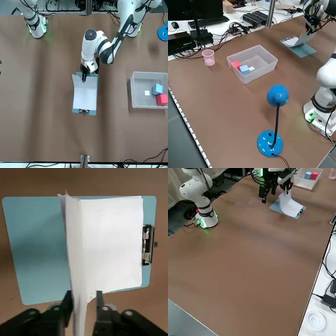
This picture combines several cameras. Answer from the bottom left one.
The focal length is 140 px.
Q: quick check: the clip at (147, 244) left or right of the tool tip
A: My answer: right.
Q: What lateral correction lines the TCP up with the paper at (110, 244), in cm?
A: I'd say 4.4 centimeters to the right.
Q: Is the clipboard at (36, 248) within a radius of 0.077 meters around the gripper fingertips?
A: No.
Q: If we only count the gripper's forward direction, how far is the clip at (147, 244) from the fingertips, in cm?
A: Close to 17.5 centimeters.
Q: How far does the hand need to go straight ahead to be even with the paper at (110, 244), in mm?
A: Still 156 millimeters.
